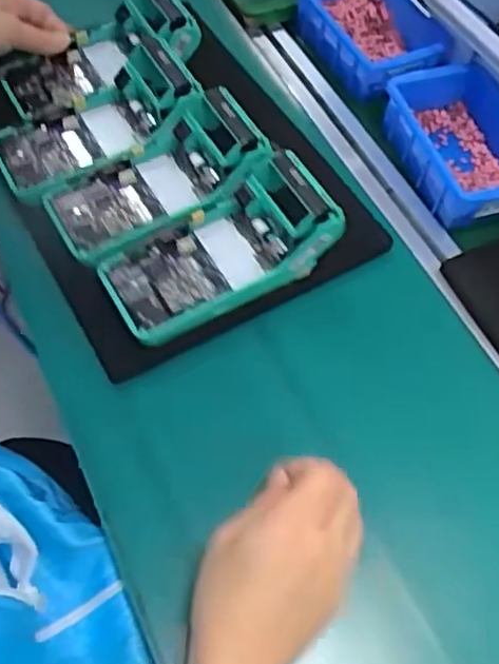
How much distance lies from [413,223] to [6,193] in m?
0.34

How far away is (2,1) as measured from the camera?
517 millimetres

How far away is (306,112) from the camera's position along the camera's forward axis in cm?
62.0

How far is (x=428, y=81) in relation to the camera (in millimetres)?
592

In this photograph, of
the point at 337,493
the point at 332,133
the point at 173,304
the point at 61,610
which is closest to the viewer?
the point at 337,493

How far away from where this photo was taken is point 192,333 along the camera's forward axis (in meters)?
0.50

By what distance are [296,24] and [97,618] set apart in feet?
1.79

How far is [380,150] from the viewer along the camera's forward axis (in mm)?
601

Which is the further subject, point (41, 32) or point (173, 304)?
point (41, 32)

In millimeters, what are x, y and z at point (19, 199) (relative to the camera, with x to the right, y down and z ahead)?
(-177, -102, 514)

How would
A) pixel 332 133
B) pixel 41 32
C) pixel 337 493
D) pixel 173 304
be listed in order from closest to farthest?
1. pixel 337 493
2. pixel 173 304
3. pixel 41 32
4. pixel 332 133

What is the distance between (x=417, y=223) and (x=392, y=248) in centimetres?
5.2

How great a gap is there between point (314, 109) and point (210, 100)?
14.7cm

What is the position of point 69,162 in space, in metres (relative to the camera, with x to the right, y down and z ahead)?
(-0.143, -0.135, 0.531)

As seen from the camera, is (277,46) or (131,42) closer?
(131,42)

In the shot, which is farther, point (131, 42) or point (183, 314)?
point (131, 42)

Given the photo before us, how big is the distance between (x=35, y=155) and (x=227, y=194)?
159 mm

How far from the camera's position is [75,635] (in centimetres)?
43.0

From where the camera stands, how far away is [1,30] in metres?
0.51

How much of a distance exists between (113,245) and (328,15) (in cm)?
32.8

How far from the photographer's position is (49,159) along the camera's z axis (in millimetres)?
532

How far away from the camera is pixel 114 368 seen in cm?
47.8

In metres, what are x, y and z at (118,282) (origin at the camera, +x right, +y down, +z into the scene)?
(-0.094, -0.035, 0.487)
